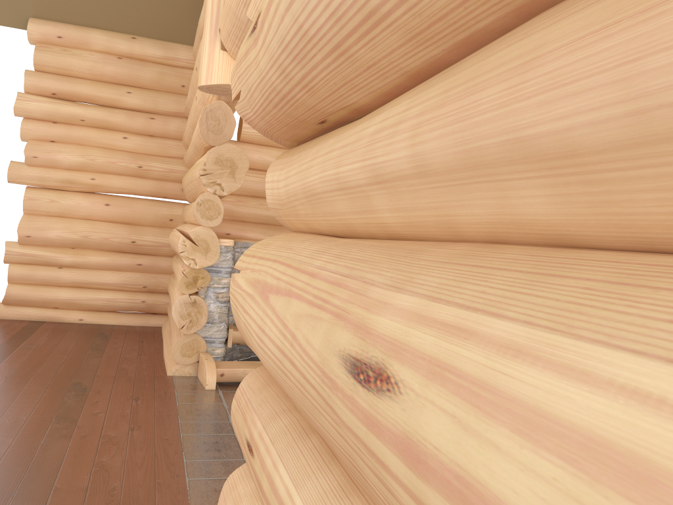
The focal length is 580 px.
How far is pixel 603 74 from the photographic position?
541 mm

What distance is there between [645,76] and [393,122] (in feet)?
1.96

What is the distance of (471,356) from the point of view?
555mm

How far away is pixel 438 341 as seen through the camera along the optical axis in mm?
622

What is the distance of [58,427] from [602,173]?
15.5 feet

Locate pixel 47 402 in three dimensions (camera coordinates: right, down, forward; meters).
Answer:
(-2.47, 1.28, 4.98)

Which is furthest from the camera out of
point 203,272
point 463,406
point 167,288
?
point 167,288

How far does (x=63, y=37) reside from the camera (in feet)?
27.7

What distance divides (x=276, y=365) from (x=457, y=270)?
2.07ft

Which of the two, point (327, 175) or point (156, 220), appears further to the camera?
point (156, 220)

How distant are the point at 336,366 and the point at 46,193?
8.94 metres

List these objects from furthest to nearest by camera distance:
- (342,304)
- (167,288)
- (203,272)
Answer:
(167,288)
(203,272)
(342,304)

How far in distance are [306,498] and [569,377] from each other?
819 millimetres

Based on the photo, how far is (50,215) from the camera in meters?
8.67

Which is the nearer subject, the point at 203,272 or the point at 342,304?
the point at 342,304

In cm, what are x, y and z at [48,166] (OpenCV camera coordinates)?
(-423, -126, 858)

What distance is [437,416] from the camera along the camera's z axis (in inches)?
21.8

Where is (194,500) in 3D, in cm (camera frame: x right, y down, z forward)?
(-84, 147, 345)

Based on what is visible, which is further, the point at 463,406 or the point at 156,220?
the point at 156,220

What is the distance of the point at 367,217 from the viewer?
123 centimetres

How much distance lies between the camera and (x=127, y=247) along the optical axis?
8.89 metres

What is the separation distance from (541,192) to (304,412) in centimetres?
63

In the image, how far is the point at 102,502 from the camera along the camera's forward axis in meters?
3.32
